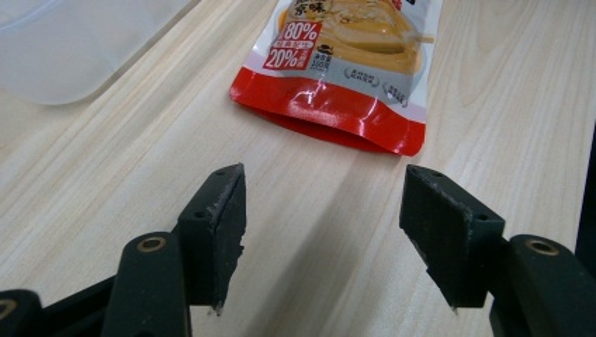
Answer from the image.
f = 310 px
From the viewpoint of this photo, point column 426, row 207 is 85 millimeters away.
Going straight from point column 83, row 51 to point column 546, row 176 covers 214 millimeters.
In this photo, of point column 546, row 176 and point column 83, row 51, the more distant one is point column 546, row 176.
